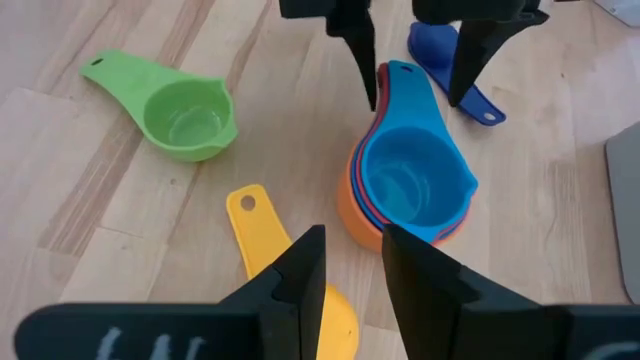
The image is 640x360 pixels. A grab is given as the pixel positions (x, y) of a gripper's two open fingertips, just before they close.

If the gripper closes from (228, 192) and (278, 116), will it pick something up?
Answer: No

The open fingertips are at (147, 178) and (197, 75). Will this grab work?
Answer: Yes

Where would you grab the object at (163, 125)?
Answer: [[169, 181], [236, 91]]

